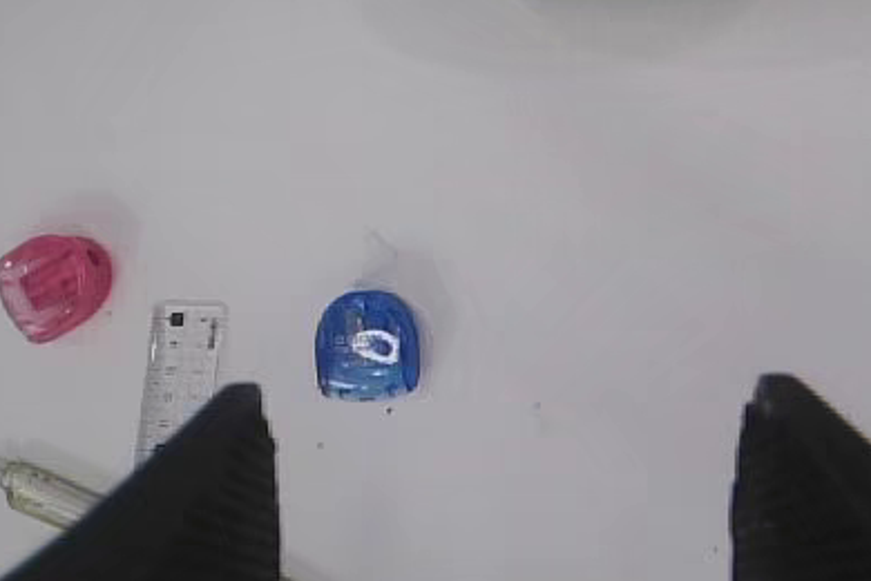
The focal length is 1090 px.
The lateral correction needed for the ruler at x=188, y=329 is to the left.
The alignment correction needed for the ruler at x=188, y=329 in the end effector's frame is 0.117 metres to the left and 0.158 metres down.
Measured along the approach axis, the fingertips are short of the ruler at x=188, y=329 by 0.272 metres.
